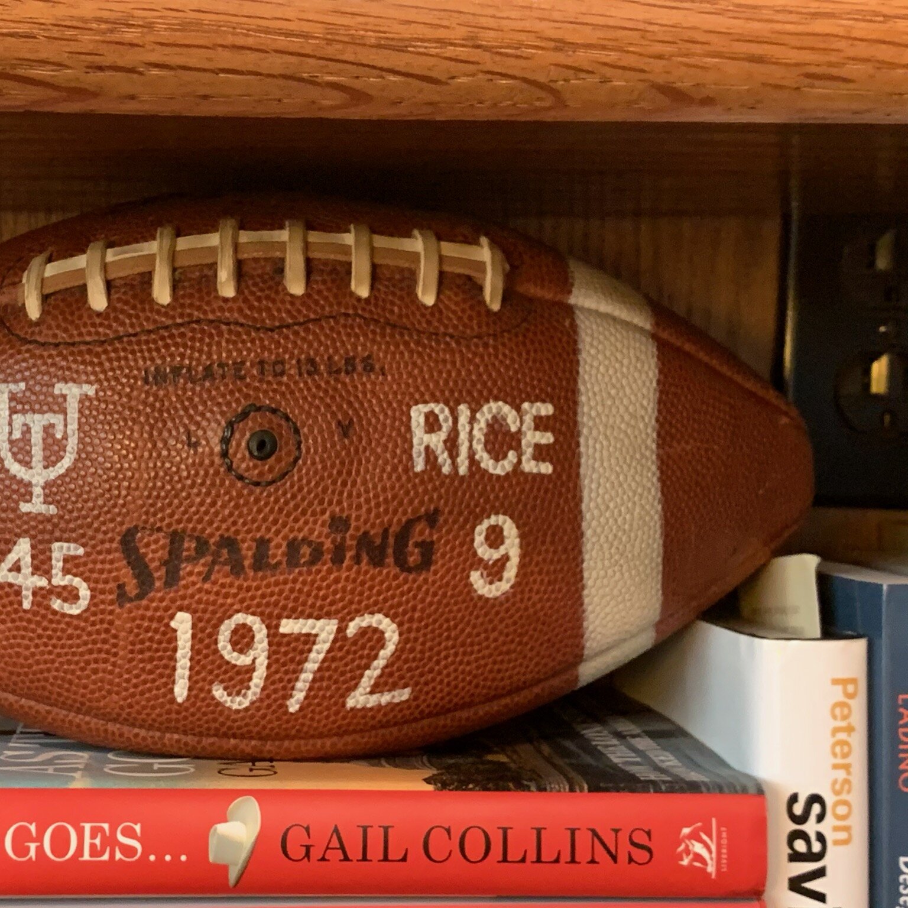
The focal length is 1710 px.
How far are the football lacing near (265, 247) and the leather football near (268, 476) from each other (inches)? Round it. 2
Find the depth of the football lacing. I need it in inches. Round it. 17
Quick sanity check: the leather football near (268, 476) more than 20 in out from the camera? no
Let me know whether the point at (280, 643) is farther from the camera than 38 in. no
